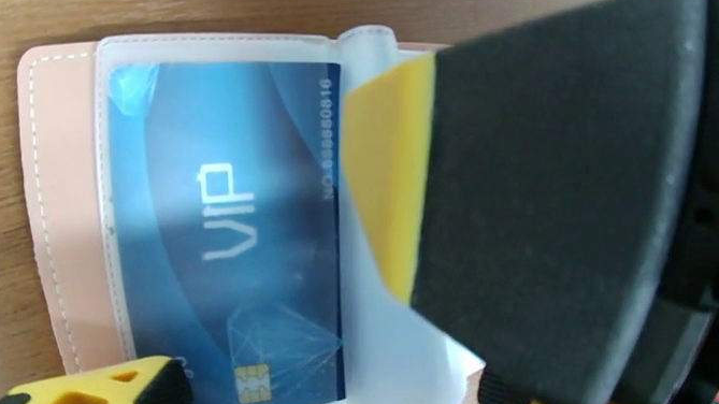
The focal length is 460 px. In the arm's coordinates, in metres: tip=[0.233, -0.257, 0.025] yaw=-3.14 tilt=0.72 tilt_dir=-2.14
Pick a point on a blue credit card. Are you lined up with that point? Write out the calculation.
Blue credit card: at (225, 168)
Going straight down, the gripper lands at: (322, 354)
Error right in the picture ≈ -0.024 m
Error up in the picture ≈ 0.045 m
Picture right, in the arm's axes = (cos(yaw), sin(yaw)) = (cos(-3.14), sin(-3.14)) = (-1.000, -0.002)
Picture up, in the arm's axes = (-sin(yaw), cos(yaw)) = (0.002, -1.000)
Move = error right * picture right + error up * picture up = -0.024 * (-1.000, -0.002) + 0.045 * (0.002, -1.000) = (0.024, -0.045) m
Target = tip + move = (0.233, -0.257) + (0.024, -0.045) = (0.257, -0.302) m
Length of the move = sqrt(0.024^2 + (-0.045)^2) = 0.051 m
Lined up (within 0.02 m)? 0.051 >= 0.02, so no
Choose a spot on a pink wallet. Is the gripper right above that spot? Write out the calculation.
Pink wallet: at (57, 76)
Going straight down, the gripper lands at: (322, 354)
Error right in the picture ≈ -0.064 m
Error up in the picture ≈ 0.063 m
Picture right, in the arm's axes = (cos(yaw), sin(yaw)) = (cos(-3.14), sin(-3.14)) = (-1.000, -0.002)
Picture up, in the arm's axes = (-sin(yaw), cos(yaw)) = (0.002, -1.000)
Move = error right * picture right + error up * picture up = -0.064 * (-1.000, -0.002) + 0.063 * (0.002, -1.000) = (0.064, -0.063) m
Target = tip + move = (0.233, -0.257) + (0.064, -0.063) = (0.297, -0.320) m
Length of the move = sqrt(0.064^2 + (-0.063)^2) = 0.090 m
Lined up (within 0.02 m)? 0.090 >= 0.02, so no
